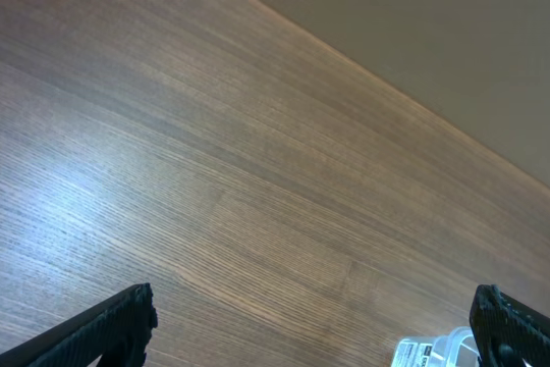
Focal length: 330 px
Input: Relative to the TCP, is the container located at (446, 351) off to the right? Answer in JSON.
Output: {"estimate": true}
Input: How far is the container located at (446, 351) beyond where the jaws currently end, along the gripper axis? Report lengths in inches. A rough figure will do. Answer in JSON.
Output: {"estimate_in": 5}
